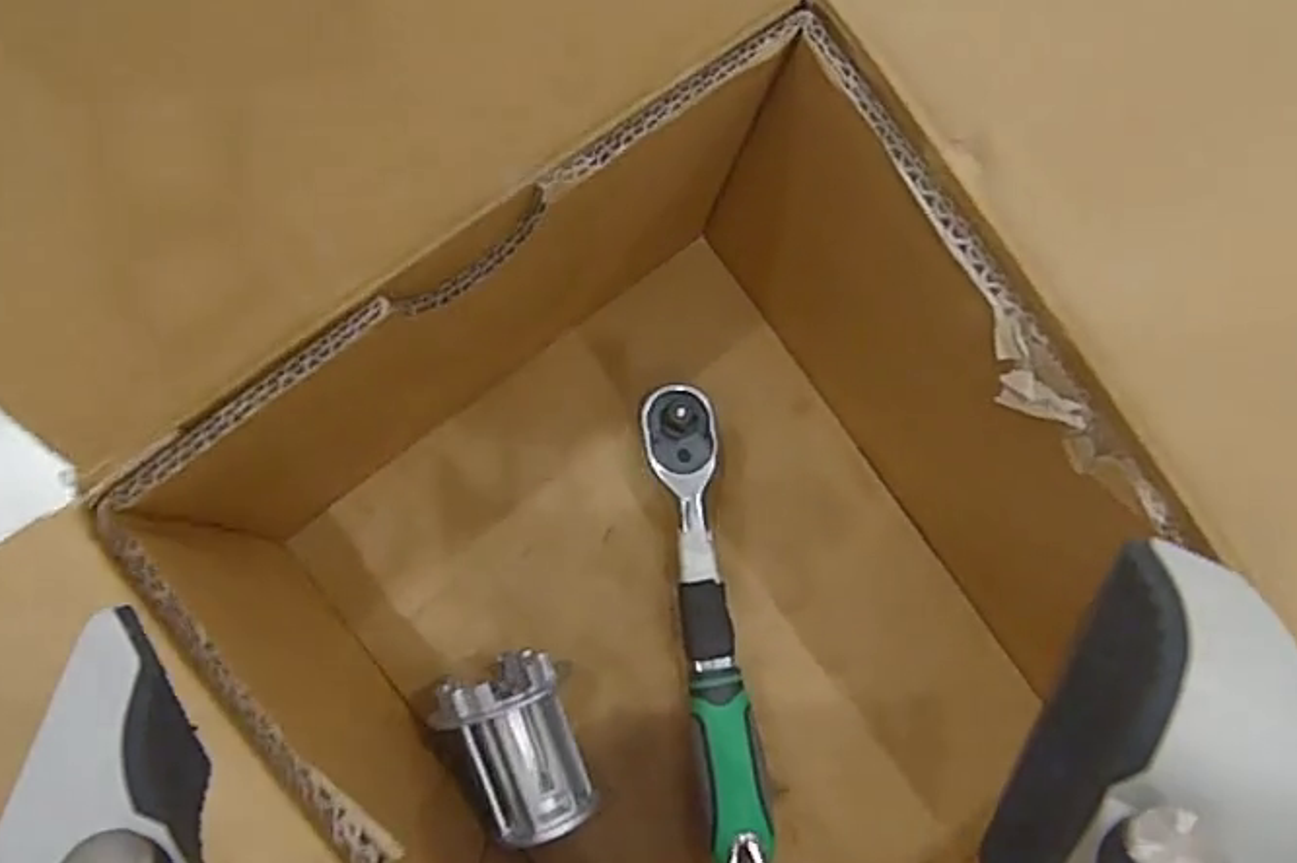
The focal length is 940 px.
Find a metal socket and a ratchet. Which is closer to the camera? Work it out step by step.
Metal socket: pixel (524, 768), depth ≈ 34.5 cm
Ratchet: pixel (704, 628), depth ≈ 38.0 cm
Depths: 34.5 < 38.0
Answer: metal socket
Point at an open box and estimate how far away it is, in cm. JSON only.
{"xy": [220, 28], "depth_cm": 19.0}
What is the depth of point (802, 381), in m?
0.413
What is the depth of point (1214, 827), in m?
0.076
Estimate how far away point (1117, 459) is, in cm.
26.6
